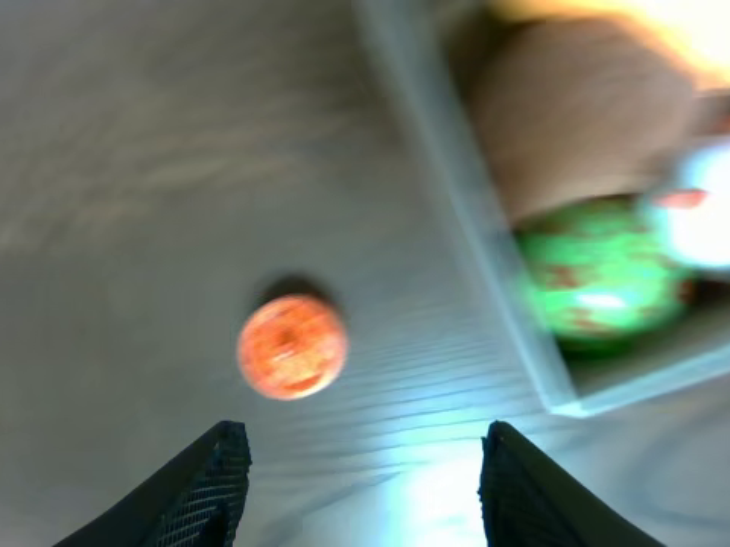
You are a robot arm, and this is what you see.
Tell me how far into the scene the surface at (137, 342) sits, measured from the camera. 28.3 centimeters
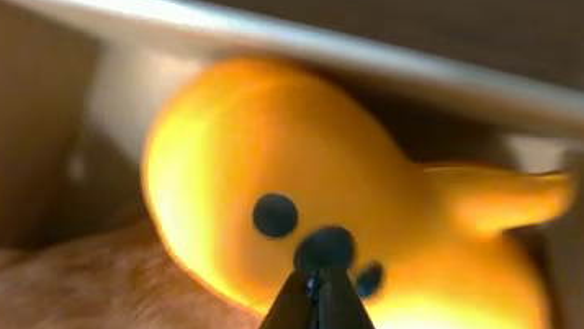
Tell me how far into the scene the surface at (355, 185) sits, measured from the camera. 12.3 centimeters
